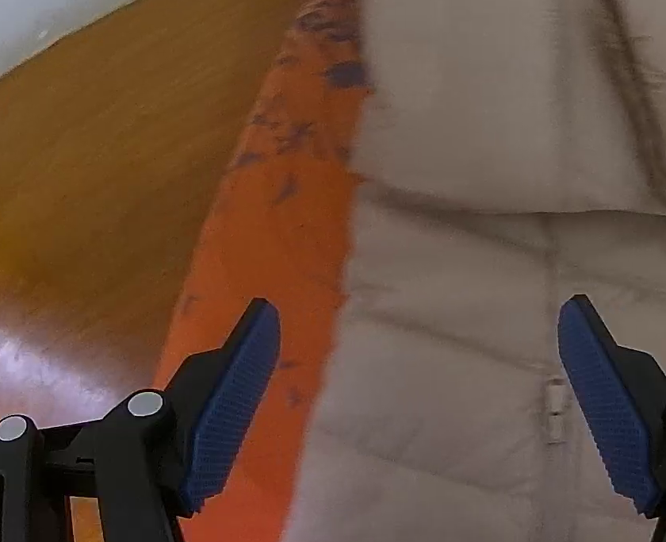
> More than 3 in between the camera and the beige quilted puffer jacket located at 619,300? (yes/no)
yes
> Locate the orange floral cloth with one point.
278,221
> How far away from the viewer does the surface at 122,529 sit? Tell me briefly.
2.2 in from the camera.
